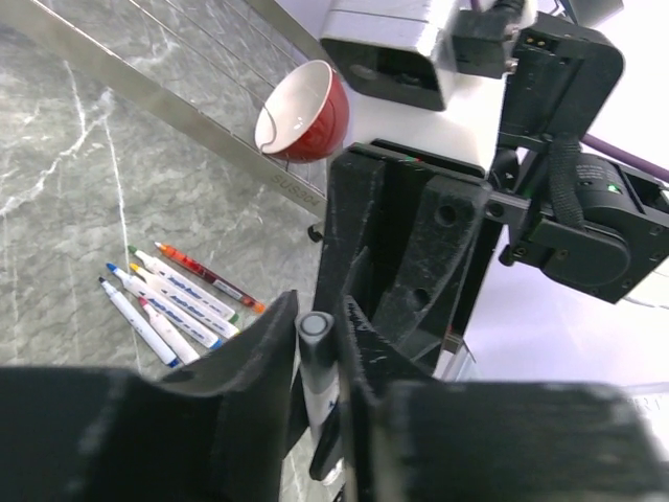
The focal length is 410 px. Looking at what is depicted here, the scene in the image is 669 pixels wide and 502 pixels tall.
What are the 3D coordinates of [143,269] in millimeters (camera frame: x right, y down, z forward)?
(-156, 13, 336)

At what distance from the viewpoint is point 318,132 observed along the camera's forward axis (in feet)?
1.346

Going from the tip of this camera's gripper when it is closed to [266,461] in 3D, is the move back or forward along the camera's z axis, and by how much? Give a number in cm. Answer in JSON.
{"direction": "back", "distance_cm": 7.7}

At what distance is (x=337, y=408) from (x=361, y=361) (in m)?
0.076

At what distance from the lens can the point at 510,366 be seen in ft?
2.294

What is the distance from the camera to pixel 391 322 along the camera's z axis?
158 mm

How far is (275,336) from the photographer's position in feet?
0.327

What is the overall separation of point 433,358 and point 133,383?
0.174 meters

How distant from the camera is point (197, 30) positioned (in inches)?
20.14

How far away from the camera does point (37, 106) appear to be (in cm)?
32.3

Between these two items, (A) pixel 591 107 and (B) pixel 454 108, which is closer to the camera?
(B) pixel 454 108

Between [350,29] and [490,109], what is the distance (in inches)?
2.30

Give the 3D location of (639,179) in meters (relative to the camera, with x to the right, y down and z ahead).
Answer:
(0.182, -0.044, 0.241)

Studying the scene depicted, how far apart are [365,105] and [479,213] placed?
0.063 metres

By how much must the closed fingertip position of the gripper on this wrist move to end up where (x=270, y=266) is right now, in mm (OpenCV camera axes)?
(-63, -4, 298)

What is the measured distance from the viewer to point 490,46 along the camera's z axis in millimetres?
121

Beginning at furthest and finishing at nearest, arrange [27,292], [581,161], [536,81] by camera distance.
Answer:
[27,292]
[581,161]
[536,81]

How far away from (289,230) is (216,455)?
44.5 cm

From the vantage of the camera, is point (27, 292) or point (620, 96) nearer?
point (27, 292)

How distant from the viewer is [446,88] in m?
0.138

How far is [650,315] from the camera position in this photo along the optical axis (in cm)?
56.8

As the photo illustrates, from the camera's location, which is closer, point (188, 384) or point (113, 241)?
point (188, 384)

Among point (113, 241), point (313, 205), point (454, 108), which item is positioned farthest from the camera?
point (313, 205)

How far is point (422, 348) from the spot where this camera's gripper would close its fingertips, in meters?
0.062

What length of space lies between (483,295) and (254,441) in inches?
26.72

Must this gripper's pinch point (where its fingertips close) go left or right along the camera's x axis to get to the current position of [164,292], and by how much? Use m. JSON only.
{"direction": "left", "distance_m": 0.132}

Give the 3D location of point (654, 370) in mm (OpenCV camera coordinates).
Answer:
(465, 169, 584)
